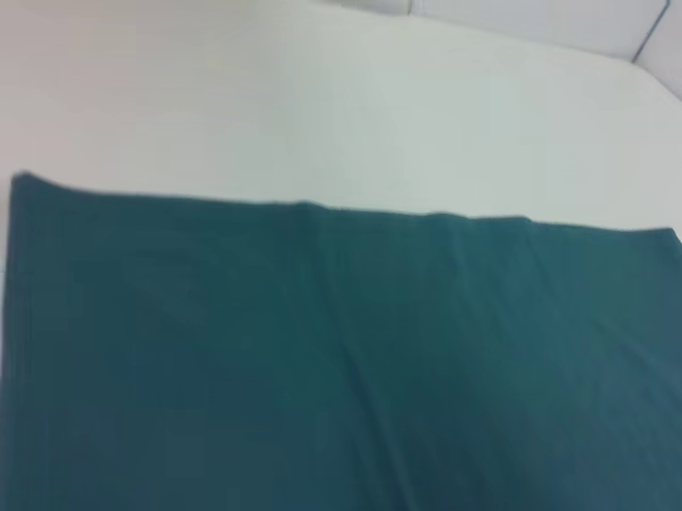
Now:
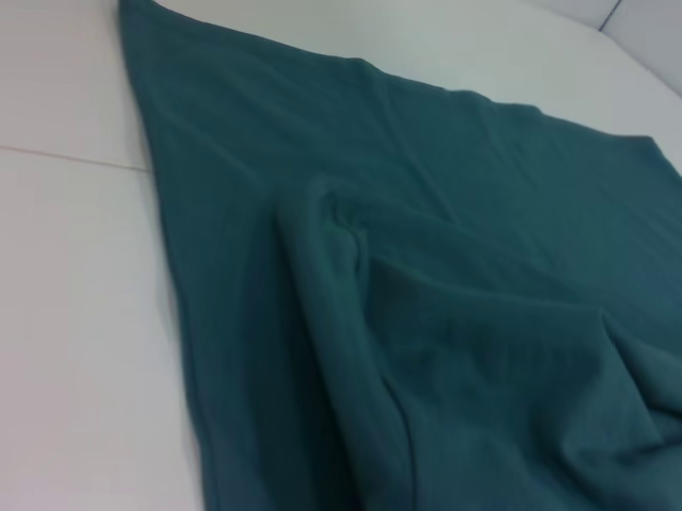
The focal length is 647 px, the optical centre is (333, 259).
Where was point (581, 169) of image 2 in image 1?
[574, 298]
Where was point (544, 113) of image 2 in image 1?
[534, 221]
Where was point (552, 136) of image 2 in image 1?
[542, 253]
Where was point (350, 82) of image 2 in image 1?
[288, 236]
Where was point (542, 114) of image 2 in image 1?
[532, 223]
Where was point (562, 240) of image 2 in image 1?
[528, 427]
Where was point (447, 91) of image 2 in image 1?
[413, 217]
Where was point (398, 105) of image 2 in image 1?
[343, 257]
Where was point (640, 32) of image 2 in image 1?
[680, 65]
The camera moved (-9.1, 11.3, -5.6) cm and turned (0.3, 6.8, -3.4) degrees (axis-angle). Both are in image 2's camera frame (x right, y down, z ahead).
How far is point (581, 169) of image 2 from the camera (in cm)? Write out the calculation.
In image 1: (574, 298)
Lens distortion: small
Without the rotation = (574, 298) rotated by (-0.3, -6.8, 3.4) degrees = (487, 311)
Shift in y = 311 - 169 = 142 px
Pixels from centre = 311 - 259 = 52 px
Depth = (focal length × move down - pixels from centre × move ahead) / shift = (647 × 11.3 - 52 × (-5.6)) / 142 = (7311.1 - (-291.2)) / 142 = 7602.3 / 142 = 53.5 cm
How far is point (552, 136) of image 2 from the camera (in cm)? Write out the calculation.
In image 1: (542, 253)
Lens distortion: small
Without the rotation = (542, 253) rotated by (-0.3, -6.8, 3.4) degrees = (460, 266)
Shift in y = 266 - 136 = 130 px
Pixels from centre = 266 - 259 = 7 px
Depth = (focal length × move down - pixels from centre × move ahead) / shift = (647 × 11.3 - 7 × (-5.6)) / 130 = (7311.1 - (-39.2)) / 130 = 7350.3 / 130 = 56.5 cm
